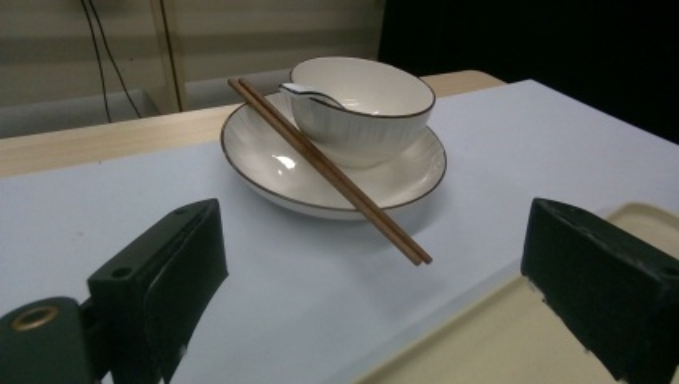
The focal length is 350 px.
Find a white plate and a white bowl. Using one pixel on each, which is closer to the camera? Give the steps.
White plate: at (397, 181), depth ≈ 28.5 cm
White bowl: at (364, 132), depth ≈ 23.6 cm
Comparison: 23.6 < 28.5
Answer: white bowl
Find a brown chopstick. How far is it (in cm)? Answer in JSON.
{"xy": [354, 196], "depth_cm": 21.8}
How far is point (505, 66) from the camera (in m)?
1.08
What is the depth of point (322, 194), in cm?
26.1
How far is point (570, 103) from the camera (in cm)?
50.3
